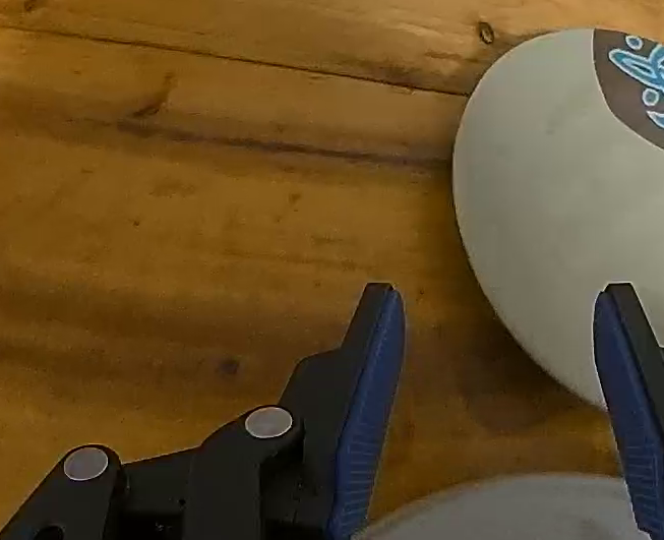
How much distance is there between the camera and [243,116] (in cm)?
19.6

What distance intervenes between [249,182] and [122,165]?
4.1cm

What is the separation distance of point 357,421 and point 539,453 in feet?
0.324

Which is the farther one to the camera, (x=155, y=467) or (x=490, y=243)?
(x=490, y=243)

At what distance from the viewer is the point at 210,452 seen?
8.6 centimetres

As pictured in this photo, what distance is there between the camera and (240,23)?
0.683 feet

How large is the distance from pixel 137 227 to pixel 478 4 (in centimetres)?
15.6

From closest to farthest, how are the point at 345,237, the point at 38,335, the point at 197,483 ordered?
the point at 197,483 < the point at 38,335 < the point at 345,237

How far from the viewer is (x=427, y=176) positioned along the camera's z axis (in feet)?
0.647

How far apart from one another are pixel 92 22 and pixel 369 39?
103 mm

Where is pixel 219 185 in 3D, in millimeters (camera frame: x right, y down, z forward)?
(-35, -24, 187)

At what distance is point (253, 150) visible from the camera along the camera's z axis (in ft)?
0.632

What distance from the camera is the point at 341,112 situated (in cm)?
20.1

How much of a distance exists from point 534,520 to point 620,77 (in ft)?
0.523

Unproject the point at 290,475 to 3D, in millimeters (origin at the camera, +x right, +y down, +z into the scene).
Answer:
(-7, 29, 84)

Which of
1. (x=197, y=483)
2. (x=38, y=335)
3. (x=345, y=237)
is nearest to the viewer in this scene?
(x=197, y=483)

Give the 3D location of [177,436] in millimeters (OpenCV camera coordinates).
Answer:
(-43, 45, 161)

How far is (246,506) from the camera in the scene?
0.246 feet

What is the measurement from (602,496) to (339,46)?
0.555 feet

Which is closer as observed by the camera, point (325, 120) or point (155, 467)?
point (155, 467)

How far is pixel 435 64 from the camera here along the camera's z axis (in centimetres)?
21.3

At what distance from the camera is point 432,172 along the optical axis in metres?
0.198

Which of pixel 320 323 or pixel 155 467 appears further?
pixel 320 323
